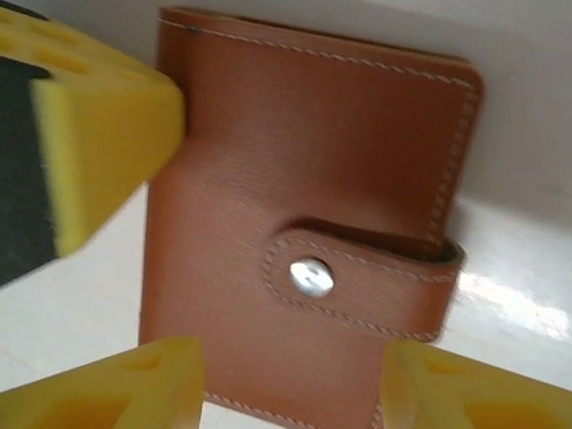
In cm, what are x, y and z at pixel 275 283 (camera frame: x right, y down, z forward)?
(-0.3, 1.6, 12.8)

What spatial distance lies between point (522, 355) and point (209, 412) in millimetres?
100

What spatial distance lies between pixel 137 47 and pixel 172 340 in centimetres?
8.6

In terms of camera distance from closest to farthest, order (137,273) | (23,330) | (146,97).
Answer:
(146,97) → (137,273) → (23,330)

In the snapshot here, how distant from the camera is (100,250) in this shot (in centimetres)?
17.2

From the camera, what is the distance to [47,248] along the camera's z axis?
99mm

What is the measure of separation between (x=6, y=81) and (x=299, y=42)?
0.185 ft

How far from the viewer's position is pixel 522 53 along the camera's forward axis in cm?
10.8

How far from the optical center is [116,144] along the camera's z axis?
0.329 ft

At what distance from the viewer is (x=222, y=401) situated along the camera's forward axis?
15.4 centimetres

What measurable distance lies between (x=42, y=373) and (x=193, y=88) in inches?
5.66

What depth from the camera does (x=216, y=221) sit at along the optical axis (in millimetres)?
129

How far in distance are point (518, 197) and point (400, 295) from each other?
0.035 metres

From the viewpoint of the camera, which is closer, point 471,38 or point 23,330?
point 471,38

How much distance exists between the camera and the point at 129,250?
16.8 centimetres

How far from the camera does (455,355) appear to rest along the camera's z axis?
83 millimetres

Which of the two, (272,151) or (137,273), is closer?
(272,151)

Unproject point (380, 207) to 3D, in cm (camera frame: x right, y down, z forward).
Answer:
(2.0, -0.2, 11.5)

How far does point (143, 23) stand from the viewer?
5.38 inches

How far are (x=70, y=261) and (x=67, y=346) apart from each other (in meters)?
0.036

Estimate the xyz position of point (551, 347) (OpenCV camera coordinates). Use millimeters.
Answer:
(64, 32, 130)

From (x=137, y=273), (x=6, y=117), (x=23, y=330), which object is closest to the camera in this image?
(x=6, y=117)

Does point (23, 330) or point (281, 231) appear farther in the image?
point (23, 330)
